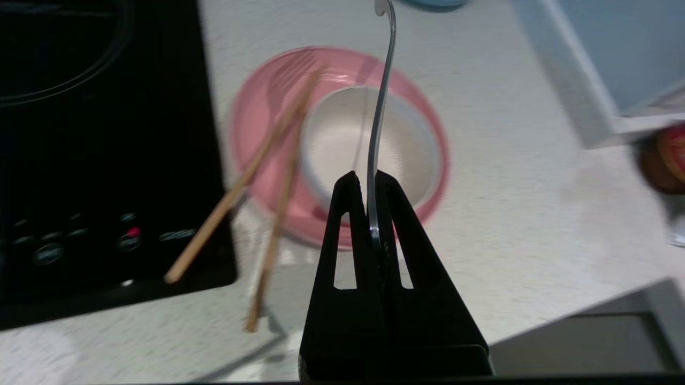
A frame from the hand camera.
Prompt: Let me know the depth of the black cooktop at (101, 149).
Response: 27.2 centimeters

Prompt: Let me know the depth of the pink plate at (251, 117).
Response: 30.0 centimeters

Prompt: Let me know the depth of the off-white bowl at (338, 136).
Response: 31.3 centimeters

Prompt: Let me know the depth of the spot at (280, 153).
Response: 30.0 centimeters

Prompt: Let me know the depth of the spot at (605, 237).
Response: 37.7 centimeters

